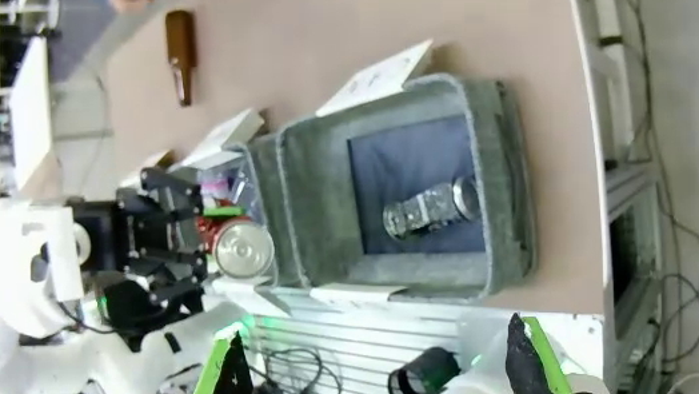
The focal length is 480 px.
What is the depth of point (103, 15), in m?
3.02
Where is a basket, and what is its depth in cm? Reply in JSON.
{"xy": [508, 190], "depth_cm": 46.5}
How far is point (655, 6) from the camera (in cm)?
102.8
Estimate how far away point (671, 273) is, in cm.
114.9
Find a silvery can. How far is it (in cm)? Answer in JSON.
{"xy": [428, 211], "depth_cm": 54.7}
